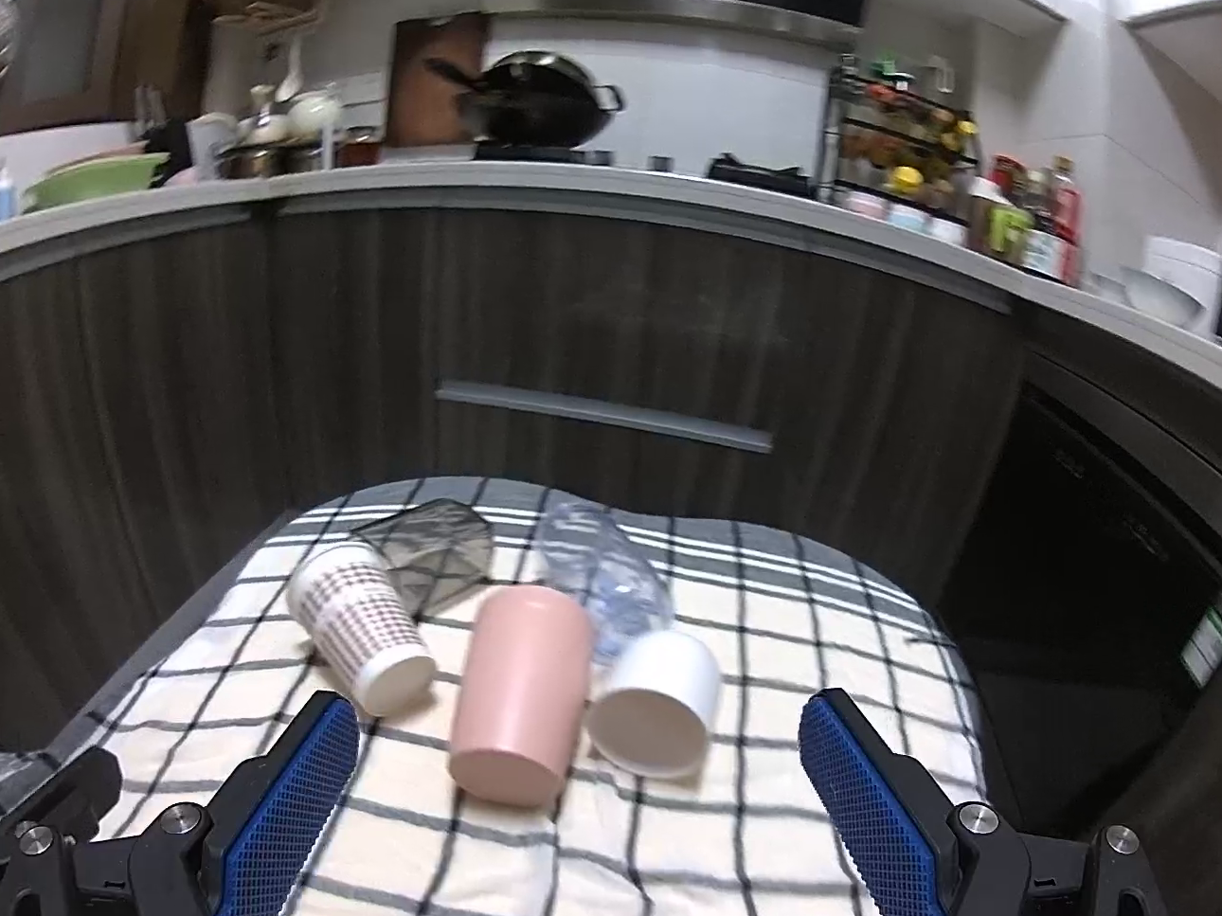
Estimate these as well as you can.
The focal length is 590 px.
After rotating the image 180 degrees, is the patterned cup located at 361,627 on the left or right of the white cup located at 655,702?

right

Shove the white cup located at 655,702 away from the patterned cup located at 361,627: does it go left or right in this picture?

right

